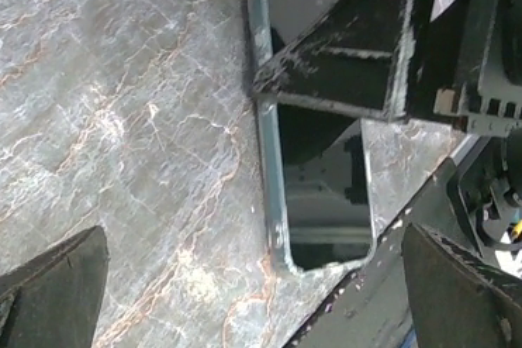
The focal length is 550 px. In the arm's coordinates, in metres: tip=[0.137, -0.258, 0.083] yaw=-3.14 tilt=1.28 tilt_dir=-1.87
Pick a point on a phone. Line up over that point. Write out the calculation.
Phone: at (314, 155)
Spot straight below the gripper: (111, 264)
Offset right in the image ≈ 0.103 m
Offset up in the image ≈ 0.062 m
Image right, in the arm's axes = (cos(yaw), sin(yaw)) = (cos(-3.14), sin(-3.14)) = (-1.000, -0.002)
Image up, in the arm's axes = (-sin(yaw), cos(yaw)) = (0.002, -1.000)
Move = offset right × image right + offset up × image up = 0.103 × (-1.000, -0.002) + 0.062 × (0.002, -1.000) = (-0.103, -0.062) m
New position = tip + move = (0.137, -0.258) + (-0.103, -0.062) = (0.034, -0.320) m
Length of the move = √((-0.103)² + (-0.062)²) = 0.120 m
Lined up before moving (within 0.02 m)? 0.120 ≥ 0.02, so no
